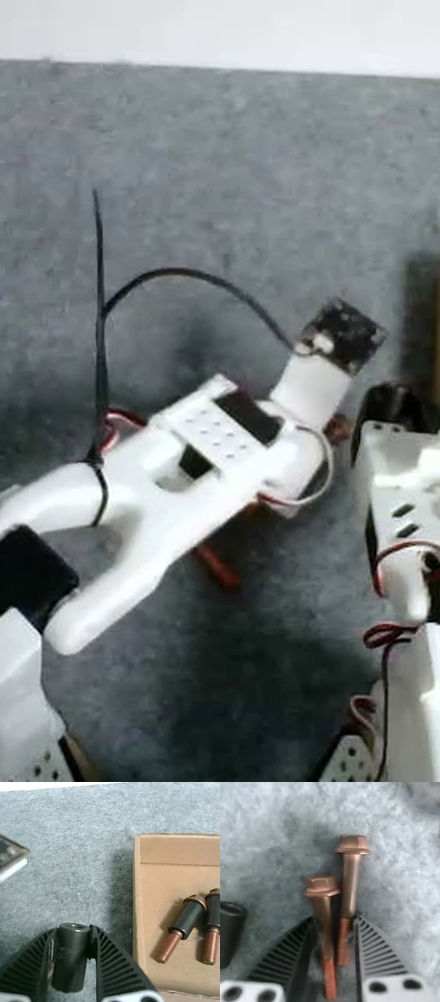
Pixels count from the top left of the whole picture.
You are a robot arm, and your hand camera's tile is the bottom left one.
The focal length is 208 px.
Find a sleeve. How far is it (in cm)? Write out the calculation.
Position in the image: (70, 963)
Edges: (66, 992), (74, 923)
Apparent size = sqrt((74 - 66)^2 + (992 - 923)^2) = 69 px
Actual size: about 3.9 cm
Depth = focal length * actual size / apparent size = 208 * 3.9 / 69 = 11.8 cm
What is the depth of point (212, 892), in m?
0.20
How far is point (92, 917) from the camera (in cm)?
20.8
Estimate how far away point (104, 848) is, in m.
0.27
